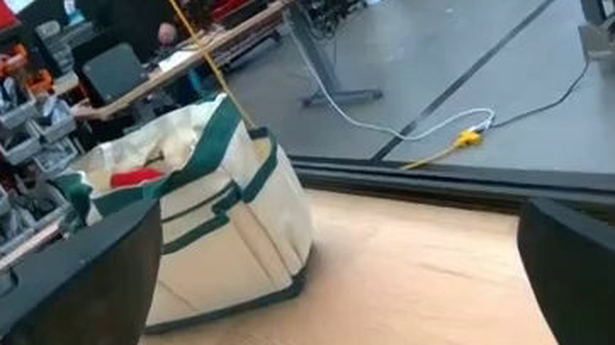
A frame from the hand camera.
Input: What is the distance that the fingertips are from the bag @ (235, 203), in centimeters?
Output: Roughly 26.4 centimeters
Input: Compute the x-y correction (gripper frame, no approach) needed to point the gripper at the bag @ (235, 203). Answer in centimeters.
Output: Left: 4.4 centimeters; down: 12.0 centimeters
